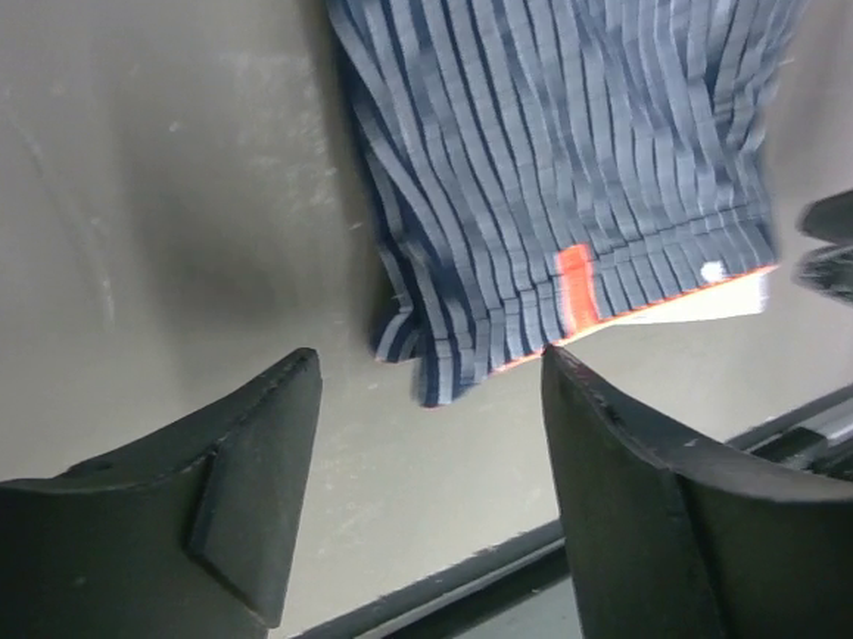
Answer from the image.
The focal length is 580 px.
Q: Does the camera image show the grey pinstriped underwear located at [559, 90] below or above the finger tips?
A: Above
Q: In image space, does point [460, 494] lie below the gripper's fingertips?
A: Yes
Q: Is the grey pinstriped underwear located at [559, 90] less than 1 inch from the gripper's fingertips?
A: No
